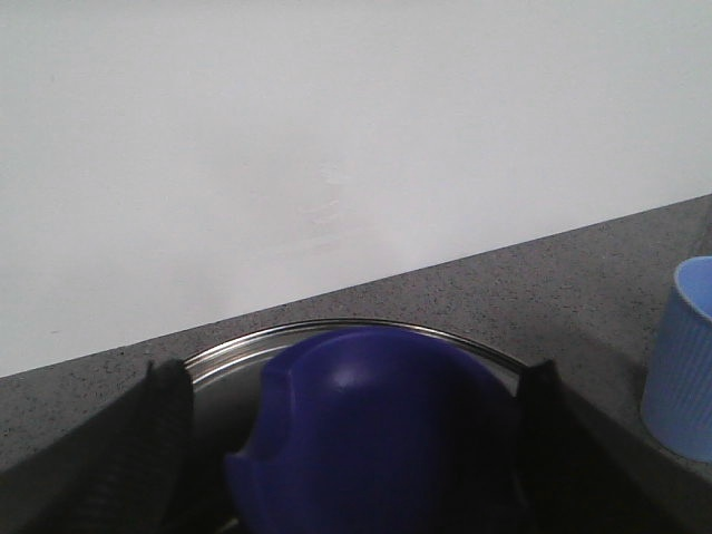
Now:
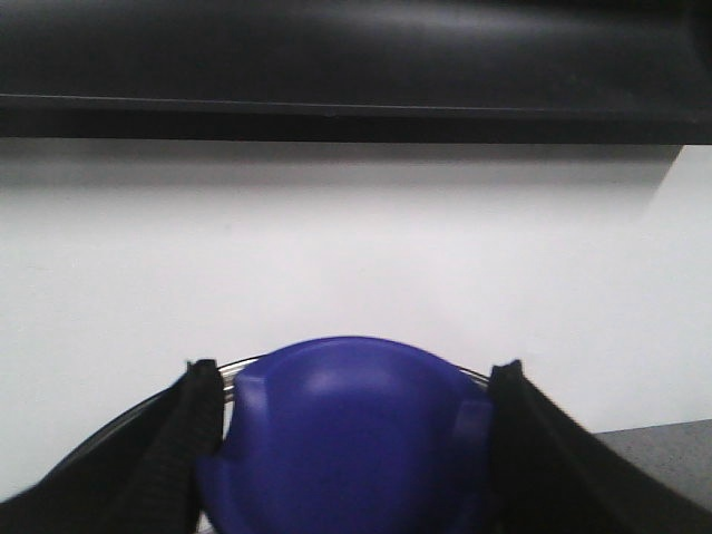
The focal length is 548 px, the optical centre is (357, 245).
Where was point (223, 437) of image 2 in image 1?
on the gripper
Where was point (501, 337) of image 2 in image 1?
[289, 159]
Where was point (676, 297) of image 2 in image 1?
[496, 92]
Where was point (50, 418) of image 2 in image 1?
out of view
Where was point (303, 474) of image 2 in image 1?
moved
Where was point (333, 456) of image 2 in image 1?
moved
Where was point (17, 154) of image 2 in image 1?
out of view
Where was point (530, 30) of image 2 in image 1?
out of view
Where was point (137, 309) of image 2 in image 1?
out of view
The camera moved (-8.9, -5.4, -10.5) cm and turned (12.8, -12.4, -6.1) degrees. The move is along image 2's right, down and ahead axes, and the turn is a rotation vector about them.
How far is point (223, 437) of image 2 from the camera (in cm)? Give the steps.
Same point in image 1: it moves with the camera, so can't triangulate
Depth ≈ 10.9 cm
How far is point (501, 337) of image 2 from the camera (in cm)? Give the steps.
Same point in image 1: (289, 159)
Lens distortion: small
Corrected for the turn = (289, 159) rotated by (-12.8, 12.4, 6.1) degrees = (411, 282)
Disparity in x = 411 - 501 = -90 px
Pixels from centre = 411 - 357 = 54 px
Depth = (focal length * move right - pixels from centre * move ahead) / disparity = (548 * (-8.9) - 54 * (-10.5)) / (-90) = (-4877.2 - (-567)) / (-90) = -4310.2 / (-90) = 47.9 cm
